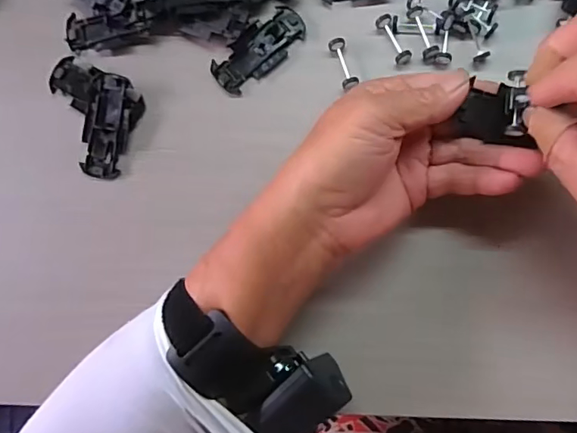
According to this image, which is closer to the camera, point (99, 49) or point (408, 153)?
point (408, 153)

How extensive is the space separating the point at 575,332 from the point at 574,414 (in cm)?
4.9

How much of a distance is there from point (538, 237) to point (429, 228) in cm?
6.4

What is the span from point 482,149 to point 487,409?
6.20 inches

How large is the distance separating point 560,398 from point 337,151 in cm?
20.4

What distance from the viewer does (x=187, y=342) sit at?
0.249m

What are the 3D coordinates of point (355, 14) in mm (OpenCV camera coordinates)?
(45, -130, 311)

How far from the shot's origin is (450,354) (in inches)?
11.15

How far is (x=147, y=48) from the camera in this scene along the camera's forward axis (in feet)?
1.110

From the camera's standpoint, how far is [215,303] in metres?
0.248

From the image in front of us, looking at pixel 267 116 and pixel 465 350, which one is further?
pixel 267 116

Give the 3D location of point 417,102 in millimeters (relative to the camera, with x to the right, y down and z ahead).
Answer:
(63, -55, 230)

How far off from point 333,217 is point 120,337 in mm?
130

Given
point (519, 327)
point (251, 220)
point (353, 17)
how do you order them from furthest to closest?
1. point (353, 17)
2. point (519, 327)
3. point (251, 220)

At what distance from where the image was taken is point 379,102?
22.6 centimetres

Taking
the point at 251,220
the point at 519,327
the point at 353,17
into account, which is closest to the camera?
the point at 251,220

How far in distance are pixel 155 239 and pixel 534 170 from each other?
239 millimetres

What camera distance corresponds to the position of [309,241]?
0.244 metres

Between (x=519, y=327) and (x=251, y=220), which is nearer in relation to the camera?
(x=251, y=220)

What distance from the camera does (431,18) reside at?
0.293 meters

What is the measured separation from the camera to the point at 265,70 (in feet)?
1.044

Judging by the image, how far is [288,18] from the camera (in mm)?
316

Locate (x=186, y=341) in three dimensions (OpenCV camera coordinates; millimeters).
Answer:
(-48, 61, 249)
